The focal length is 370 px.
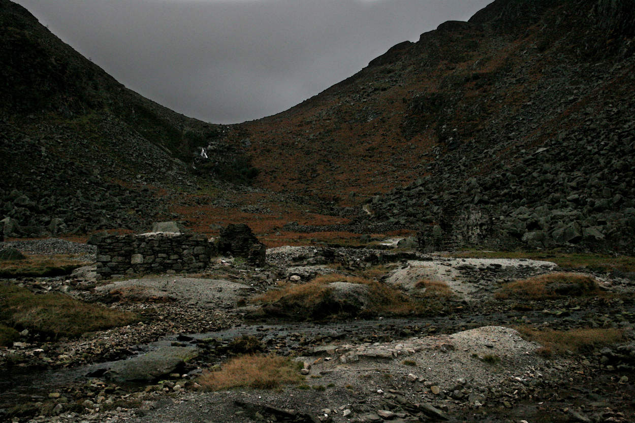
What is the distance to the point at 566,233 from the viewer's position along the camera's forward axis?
3416 centimetres

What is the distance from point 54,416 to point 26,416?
0.50 metres

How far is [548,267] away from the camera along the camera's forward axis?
27.0m

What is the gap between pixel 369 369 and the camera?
10.5 metres

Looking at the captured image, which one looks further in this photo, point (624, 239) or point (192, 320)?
point (624, 239)

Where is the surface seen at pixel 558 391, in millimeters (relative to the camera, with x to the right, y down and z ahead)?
(6489, 4854, 9992)

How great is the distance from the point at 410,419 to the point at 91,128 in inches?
3439

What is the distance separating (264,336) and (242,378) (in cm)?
528

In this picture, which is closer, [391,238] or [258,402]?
[258,402]

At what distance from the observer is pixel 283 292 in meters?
21.5

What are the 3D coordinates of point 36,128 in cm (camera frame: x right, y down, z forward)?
(-4990, -1478, 6588)

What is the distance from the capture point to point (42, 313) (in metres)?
14.0

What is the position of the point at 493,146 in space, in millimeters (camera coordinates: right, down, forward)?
(32334, -11945, 68188)

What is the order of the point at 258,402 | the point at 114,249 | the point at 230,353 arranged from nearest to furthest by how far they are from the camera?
the point at 258,402 < the point at 230,353 < the point at 114,249

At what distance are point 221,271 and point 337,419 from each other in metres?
18.1

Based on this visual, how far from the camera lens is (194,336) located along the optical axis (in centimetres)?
1462

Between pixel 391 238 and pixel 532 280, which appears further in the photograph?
pixel 391 238

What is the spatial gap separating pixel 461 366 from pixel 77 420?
972cm

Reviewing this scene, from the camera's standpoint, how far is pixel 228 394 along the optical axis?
8.95 metres

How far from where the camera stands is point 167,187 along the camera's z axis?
7500 centimetres

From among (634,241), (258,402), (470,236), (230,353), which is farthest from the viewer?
(470,236)

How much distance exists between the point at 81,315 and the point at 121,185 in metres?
57.9

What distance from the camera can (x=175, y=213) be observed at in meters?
62.4
